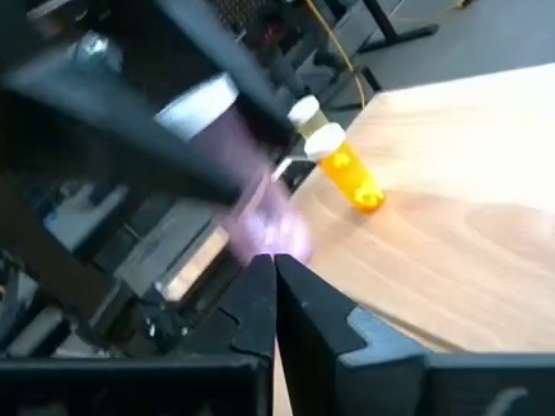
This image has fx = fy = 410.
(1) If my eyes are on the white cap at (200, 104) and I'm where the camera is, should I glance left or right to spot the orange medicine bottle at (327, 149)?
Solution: right
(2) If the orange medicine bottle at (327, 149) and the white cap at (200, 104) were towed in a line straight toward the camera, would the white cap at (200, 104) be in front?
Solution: yes
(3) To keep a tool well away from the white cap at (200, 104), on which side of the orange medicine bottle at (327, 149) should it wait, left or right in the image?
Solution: right
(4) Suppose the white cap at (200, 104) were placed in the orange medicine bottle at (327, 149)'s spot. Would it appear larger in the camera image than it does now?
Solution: no
